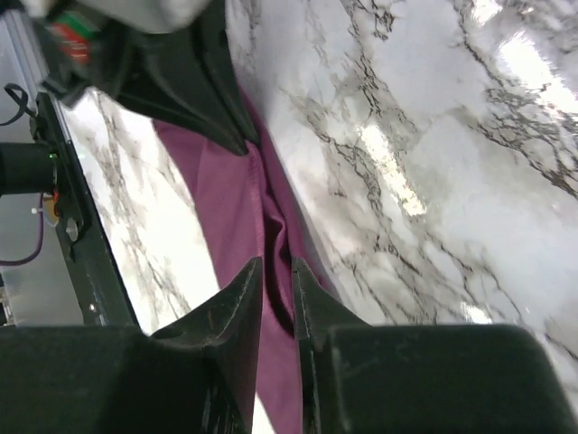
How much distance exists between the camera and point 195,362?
46 mm

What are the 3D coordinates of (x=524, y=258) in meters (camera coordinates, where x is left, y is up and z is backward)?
(-0.095, -0.016, -0.143)

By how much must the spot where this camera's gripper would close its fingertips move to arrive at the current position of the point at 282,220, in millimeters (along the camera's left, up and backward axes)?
(-1, 19, -60)

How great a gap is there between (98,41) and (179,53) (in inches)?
1.37

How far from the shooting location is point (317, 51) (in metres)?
0.193

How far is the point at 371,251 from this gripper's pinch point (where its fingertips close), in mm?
62

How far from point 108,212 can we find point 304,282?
1.127 feet

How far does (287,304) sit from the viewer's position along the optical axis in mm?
201

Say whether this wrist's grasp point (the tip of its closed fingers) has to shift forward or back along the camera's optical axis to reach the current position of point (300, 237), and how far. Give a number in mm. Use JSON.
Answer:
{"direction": "forward", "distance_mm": 64}

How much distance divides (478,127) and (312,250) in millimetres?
109

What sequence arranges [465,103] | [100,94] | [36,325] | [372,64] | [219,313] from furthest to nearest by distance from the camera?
[36,325] → [100,94] → [372,64] → [465,103] → [219,313]

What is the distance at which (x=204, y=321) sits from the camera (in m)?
0.083

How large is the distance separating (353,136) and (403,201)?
43mm

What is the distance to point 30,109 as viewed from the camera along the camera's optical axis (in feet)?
1.529

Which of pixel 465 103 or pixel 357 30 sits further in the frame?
pixel 357 30

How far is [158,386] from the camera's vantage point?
0.043 m

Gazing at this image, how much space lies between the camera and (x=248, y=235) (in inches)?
8.76

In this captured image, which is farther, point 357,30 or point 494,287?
point 357,30

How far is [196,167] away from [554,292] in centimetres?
22.5

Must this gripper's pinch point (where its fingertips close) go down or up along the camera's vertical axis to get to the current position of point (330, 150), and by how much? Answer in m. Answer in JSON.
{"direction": "up", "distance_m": 0.057}

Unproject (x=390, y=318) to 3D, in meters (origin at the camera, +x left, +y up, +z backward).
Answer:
(-0.052, -0.052, -0.185)

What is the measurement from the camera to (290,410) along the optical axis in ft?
0.734

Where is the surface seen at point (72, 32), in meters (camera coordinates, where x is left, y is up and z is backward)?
(0.063, 0.054, -0.101)

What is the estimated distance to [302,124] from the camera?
0.675 feet

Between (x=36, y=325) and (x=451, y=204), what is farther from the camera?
(x=36, y=325)

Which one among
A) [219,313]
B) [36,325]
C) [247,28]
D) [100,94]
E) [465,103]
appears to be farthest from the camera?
[36,325]

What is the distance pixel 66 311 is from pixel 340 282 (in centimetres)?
48.5
